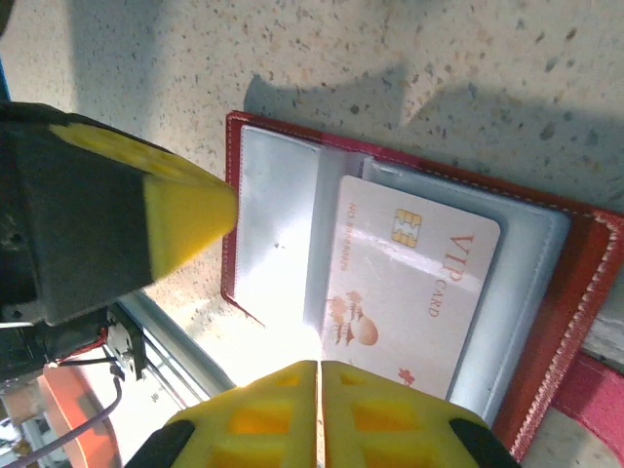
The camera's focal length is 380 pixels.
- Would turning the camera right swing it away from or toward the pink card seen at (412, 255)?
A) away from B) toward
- B
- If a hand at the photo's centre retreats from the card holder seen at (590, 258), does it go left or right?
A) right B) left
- B
